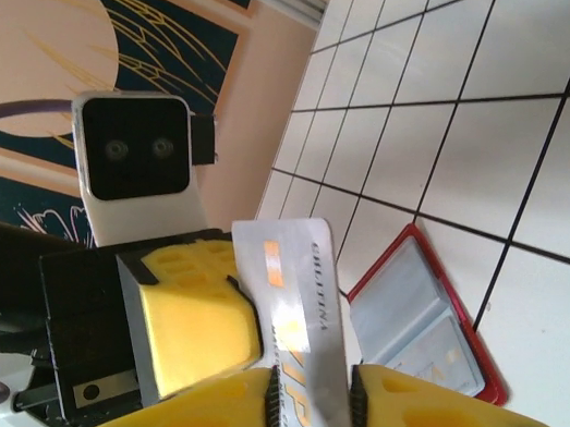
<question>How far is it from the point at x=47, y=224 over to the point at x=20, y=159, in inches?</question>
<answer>Best guess: 4.3 in.</answer>
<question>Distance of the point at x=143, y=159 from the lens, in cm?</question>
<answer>That's 18.1 cm.</answer>
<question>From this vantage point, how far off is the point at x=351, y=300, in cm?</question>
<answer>The point at x=351, y=300 sits about 41.8 cm away.</answer>
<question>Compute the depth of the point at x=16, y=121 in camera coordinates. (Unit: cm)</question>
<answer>Around 68.0 cm.</answer>
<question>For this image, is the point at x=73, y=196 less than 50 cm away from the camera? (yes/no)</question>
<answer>no</answer>
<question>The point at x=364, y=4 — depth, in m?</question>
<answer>About 0.585 m from the camera.</answer>
